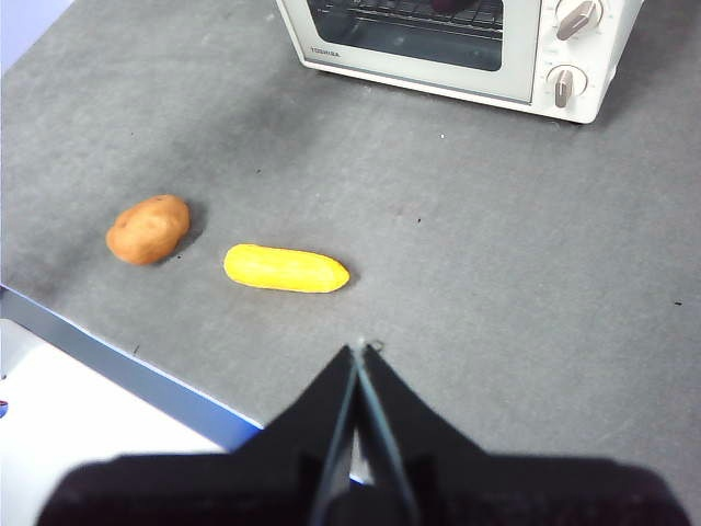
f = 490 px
### quick q: the matte brown potato at 148,229 under 40 inches from the cam?
(A) Yes (B) No
A

### How far is point 441,56 from where the picture was taken?
(A) 9.5 inches (B) 4.3 inches (C) 20.9 inches
C

### What's the depth to point 424,459?
(A) 2.6 inches (B) 4.1 inches
A

### I'd like to know which is nearer the camera: point 541,385 or point 27,183.
(A) point 27,183 (B) point 541,385
B

### Estimate the camera's range to point 54,149.
(A) 15.5 inches (B) 49.8 inches (C) 27.7 inches (D) 89.4 inches
C

### Can you tell how far point 62,150 is from the camera?
(A) 27.5 inches (B) 49.7 inches
A

### Distance of point 558,313 from camera < 24 inches?
(A) No (B) Yes
B

